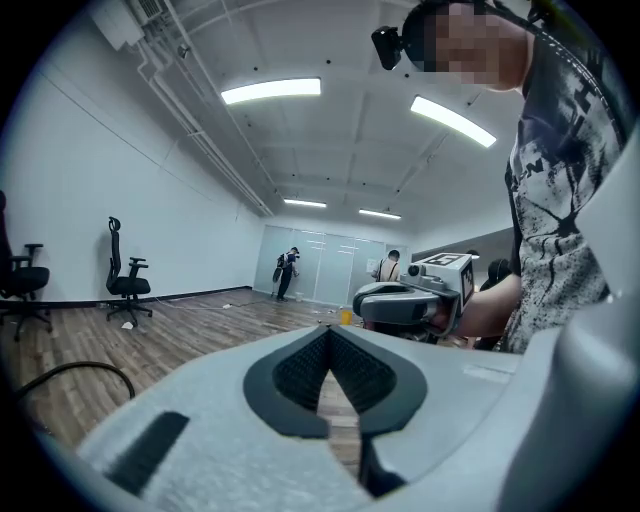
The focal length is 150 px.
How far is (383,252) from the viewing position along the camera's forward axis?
4.929 metres

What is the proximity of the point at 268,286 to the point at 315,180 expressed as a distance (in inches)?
146.13

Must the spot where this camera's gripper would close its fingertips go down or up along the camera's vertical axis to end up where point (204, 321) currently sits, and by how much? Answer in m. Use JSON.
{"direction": "down", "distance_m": 0.940}

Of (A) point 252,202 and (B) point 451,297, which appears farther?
(A) point 252,202

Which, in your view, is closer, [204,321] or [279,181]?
[204,321]

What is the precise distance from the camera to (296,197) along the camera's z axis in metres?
4.968

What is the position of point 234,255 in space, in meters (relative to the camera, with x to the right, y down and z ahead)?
(-2.547, 0.058, 3.919)

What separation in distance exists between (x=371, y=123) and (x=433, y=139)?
1.235 m

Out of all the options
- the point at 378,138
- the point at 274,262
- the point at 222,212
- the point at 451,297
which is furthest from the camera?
the point at 274,262

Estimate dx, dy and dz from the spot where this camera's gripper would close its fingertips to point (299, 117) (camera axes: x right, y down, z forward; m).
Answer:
(-0.476, -2.625, 2.149)

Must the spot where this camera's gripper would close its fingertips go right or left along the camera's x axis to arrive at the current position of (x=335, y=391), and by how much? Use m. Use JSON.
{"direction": "right", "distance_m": 0.091}

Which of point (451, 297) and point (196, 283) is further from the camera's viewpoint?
point (196, 283)

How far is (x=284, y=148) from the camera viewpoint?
3103mm

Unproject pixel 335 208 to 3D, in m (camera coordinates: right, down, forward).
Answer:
(0.396, -1.591, 5.195)

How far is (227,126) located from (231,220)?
7.403 ft

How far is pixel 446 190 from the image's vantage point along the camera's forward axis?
332.7 cm

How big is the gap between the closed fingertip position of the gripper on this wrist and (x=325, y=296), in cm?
485.9

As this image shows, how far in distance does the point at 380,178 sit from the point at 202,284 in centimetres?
513.3

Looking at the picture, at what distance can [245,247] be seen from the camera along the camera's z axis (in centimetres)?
438.7

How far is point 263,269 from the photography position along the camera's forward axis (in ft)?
16.147

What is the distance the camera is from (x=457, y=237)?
2953 millimetres

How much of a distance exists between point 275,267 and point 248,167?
3128mm

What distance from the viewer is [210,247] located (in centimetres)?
298.6

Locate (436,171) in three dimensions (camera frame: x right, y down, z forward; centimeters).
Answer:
(269.4, -197.4, 286.9)

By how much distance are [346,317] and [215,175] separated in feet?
13.748

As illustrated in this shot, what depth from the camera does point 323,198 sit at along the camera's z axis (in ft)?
16.281

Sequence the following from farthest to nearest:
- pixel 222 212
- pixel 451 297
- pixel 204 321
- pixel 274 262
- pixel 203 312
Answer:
pixel 274 262 > pixel 222 212 > pixel 203 312 > pixel 204 321 > pixel 451 297
